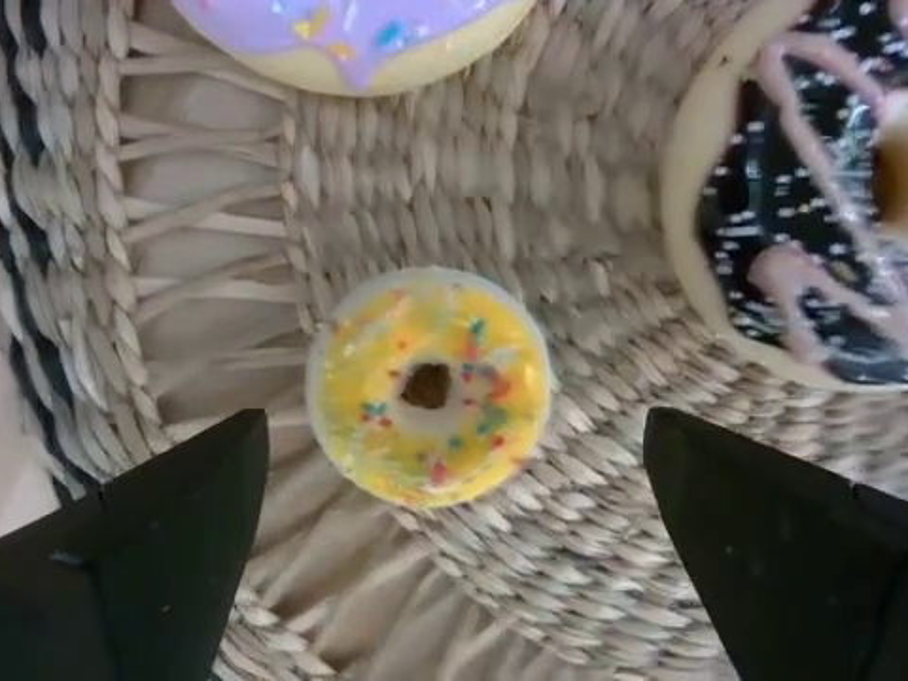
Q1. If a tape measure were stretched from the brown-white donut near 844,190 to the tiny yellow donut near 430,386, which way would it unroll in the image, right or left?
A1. Left.

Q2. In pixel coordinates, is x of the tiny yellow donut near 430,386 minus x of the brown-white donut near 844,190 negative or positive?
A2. Negative.

